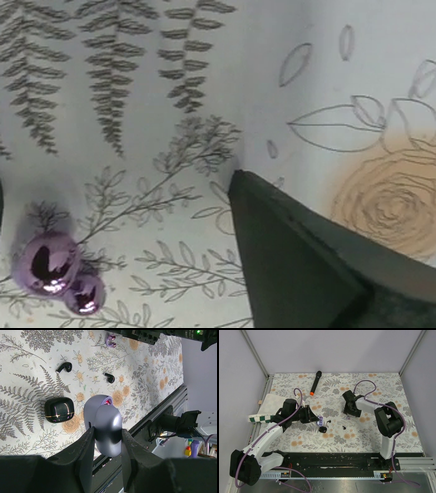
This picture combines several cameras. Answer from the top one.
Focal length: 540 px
Query: Estimate the camera's range to the shiny purple earbud near (56, 269). Use m.
Result: 0.154 m
Query: Estimate, in the real 3D scene, the distance from pixel (18, 5) to the shiny purple earbud near (56, 269). Use m.
Result: 0.076 m
Query: What distance separates pixel (331, 130) from the camera, in m?
Result: 0.153 m
Query: Can you tell how far pixel (426, 287) is from the camera, in m?
Result: 0.079 m
